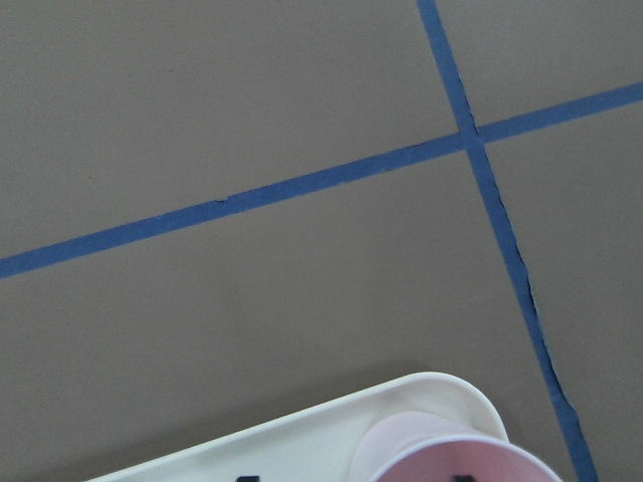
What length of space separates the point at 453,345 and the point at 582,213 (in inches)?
3.80

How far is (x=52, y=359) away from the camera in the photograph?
9.00 inches

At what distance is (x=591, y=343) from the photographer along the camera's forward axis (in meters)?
0.232

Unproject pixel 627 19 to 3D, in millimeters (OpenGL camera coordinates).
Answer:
(169, 124, -256)

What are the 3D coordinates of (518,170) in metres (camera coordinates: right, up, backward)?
(0.103, 0.038, -0.244)

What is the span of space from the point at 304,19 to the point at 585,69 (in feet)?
0.506

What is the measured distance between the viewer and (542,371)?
23.0cm

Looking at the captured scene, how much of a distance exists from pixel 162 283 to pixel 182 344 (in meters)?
0.032

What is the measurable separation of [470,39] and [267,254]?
160 millimetres

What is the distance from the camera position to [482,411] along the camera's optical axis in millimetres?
220

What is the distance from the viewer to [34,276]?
23.4 centimetres

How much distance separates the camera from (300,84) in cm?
24.9

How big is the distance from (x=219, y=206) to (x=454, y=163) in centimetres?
12.4

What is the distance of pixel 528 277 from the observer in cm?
23.6

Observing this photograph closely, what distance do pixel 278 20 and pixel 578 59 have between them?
0.538ft

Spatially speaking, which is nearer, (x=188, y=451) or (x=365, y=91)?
(x=188, y=451)

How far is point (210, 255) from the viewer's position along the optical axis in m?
0.236

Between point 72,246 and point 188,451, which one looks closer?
point 188,451

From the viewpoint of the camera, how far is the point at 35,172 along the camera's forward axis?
0.241 metres

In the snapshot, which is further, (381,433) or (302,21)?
(302,21)

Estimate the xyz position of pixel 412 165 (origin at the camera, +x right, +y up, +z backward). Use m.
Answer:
(0.047, 0.041, -0.244)
